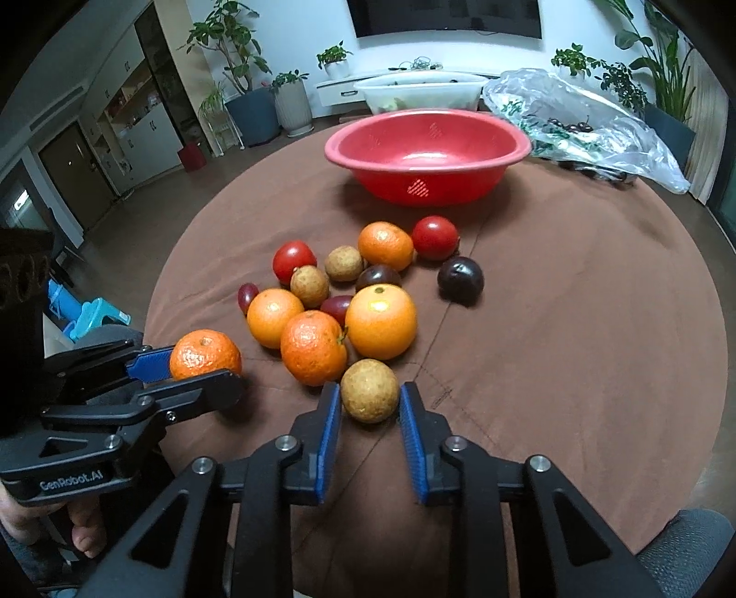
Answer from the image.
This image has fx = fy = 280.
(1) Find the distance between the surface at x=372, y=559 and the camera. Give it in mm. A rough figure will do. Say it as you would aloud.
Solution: Ninety-four millimetres
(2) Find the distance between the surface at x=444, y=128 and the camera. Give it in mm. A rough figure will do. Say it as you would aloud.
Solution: Two hundred seventy-one millimetres
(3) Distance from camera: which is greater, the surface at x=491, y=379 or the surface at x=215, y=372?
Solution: The surface at x=491, y=379
